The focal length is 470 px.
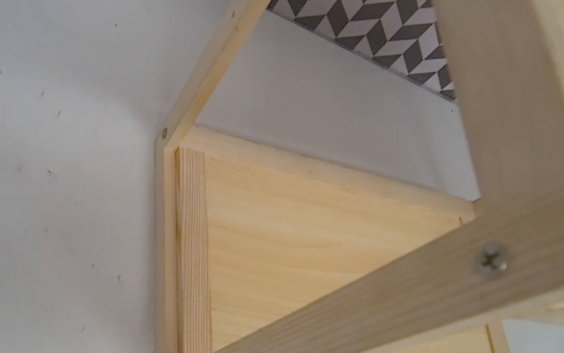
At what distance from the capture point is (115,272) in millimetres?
273

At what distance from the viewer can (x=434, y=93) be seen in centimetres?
60.2

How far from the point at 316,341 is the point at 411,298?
0.122 feet

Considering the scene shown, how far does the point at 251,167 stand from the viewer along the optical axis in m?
0.355

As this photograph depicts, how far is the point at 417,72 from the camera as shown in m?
0.582

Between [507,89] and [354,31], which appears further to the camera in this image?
[354,31]

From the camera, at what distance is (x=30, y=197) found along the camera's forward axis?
26.2 centimetres

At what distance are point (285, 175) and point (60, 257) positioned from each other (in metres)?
0.181

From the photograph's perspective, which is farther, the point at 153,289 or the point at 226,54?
the point at 153,289

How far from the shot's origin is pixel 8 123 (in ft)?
0.903

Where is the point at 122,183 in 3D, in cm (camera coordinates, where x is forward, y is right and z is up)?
(30.7, -10.7, -0.4)

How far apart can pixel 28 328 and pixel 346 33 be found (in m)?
0.420

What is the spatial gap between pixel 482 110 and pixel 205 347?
0.642 ft

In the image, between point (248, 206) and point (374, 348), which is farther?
point (248, 206)

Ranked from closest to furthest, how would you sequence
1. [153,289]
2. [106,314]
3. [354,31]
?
[106,314] → [153,289] → [354,31]

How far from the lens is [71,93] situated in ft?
1.032

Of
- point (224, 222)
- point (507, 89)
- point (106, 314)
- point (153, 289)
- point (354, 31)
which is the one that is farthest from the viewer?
point (354, 31)

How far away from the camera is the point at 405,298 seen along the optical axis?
0.424 feet

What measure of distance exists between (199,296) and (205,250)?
0.102 ft

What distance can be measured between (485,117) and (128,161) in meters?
0.241

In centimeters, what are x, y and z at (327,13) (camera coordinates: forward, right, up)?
(51.4, 3.7, 14.3)

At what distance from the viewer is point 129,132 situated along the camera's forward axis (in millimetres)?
329

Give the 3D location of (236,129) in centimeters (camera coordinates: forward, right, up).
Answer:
(39.3, -3.9, 3.3)
